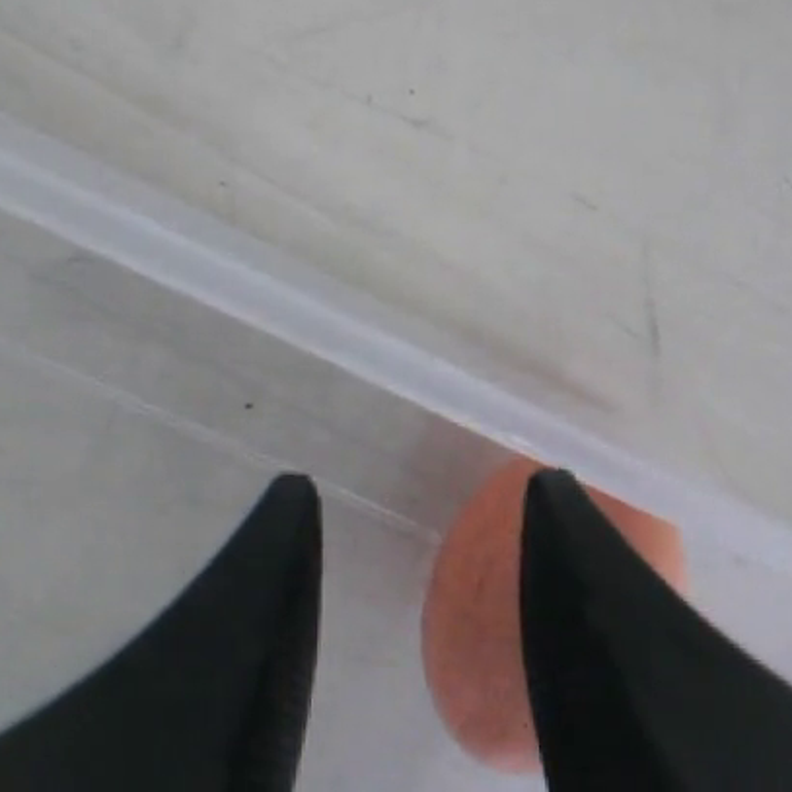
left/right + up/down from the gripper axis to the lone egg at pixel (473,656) right 8 mm, down 42 mm
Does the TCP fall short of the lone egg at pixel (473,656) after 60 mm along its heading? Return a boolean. false
